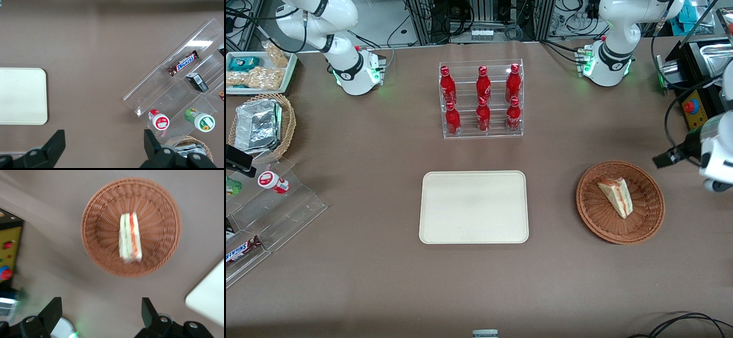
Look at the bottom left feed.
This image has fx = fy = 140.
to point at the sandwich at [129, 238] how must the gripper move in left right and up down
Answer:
right by 5.9cm / up by 6.5cm
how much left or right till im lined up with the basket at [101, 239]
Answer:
left by 2.3cm
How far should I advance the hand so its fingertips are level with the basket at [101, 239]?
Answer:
31.0cm
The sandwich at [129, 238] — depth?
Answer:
36.3cm
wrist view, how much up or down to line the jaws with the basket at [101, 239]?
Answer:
up by 5.6cm
